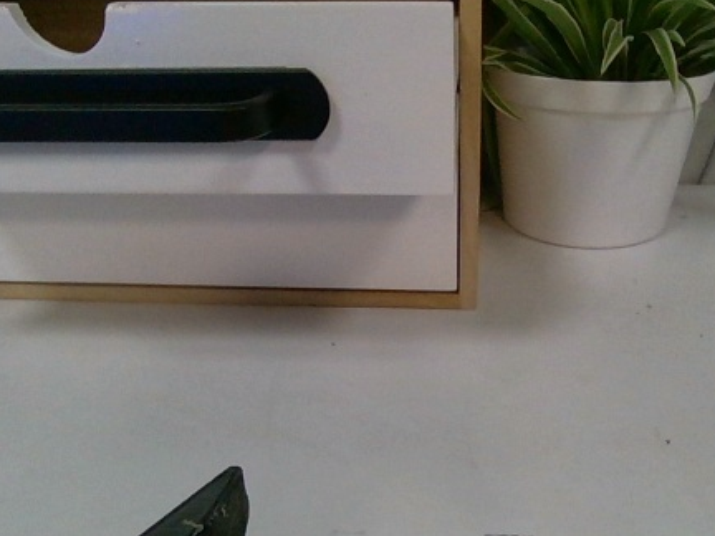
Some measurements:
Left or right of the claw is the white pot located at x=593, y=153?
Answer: right
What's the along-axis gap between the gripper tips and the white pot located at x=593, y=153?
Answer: 40.4 centimetres
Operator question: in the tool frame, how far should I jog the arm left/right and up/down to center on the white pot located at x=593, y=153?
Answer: right: 9.5 centimetres and down: 5.5 centimetres
